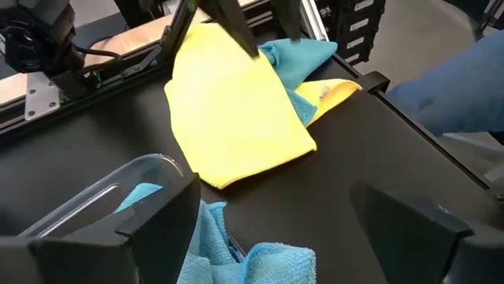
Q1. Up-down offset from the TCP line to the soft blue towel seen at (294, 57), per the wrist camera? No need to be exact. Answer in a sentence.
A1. It's 5 cm up.

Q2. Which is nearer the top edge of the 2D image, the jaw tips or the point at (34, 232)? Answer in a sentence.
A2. The jaw tips are nearer the top of the 2D image than the point at (34, 232).

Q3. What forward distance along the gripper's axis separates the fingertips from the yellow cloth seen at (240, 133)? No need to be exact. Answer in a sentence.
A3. The yellow cloth seen at (240, 133) is 20 cm ahead.

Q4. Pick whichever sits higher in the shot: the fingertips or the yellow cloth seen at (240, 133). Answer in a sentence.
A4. The yellow cloth seen at (240, 133) is higher in the shot.

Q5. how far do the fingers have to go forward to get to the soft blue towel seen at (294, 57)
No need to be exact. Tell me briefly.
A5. 28 cm forward.

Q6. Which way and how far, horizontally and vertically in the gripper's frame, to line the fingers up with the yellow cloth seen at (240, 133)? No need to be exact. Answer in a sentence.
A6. The sideways and vertical offset from the gripper's axis to the yellow cloth seen at (240, 133) is 3 cm to the left and 4 cm down.

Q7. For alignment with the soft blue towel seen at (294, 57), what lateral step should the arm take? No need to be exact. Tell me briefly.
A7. Should be 5 cm to the right.

